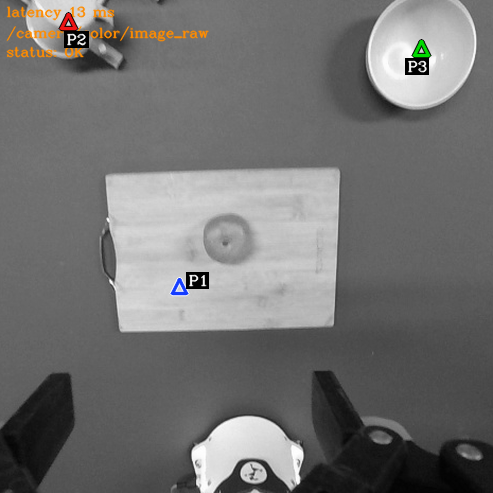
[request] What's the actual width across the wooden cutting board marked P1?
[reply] 324 mm
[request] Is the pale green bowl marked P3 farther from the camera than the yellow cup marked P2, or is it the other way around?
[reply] The pale green bowl
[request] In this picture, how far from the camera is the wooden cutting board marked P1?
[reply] 614 mm
